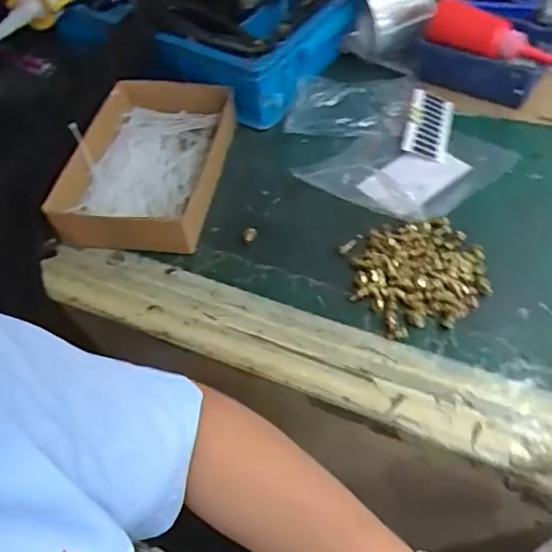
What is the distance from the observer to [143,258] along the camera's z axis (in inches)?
21.65

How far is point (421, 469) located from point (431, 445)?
0.052 m

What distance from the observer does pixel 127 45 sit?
682mm

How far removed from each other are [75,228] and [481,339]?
385 millimetres

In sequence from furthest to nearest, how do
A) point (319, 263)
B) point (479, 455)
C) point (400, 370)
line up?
point (319, 263) > point (400, 370) > point (479, 455)

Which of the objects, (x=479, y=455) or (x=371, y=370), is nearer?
(x=479, y=455)

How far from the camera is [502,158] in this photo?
1.921 feet

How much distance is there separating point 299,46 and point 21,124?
1.097 feet

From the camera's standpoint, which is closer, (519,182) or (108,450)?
(108,450)

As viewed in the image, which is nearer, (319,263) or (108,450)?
(108,450)

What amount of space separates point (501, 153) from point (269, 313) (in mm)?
304

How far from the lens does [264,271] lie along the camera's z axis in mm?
524

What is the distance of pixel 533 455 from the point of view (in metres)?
0.398

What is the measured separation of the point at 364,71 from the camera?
2.267 ft

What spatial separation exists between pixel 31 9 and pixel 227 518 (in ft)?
2.047

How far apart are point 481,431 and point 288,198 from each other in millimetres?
294

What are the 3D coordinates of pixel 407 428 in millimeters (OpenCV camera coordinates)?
(99, 115, 424)

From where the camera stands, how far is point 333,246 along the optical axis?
53.4cm

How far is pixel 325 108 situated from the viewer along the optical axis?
67.1cm

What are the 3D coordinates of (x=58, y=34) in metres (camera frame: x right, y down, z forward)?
(-0.296, -0.328, 0.765)

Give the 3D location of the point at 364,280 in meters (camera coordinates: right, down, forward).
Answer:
(0.078, 0.004, 0.497)

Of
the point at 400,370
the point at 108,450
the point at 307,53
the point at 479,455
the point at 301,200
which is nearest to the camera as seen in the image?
the point at 108,450

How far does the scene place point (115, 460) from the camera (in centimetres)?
30.6
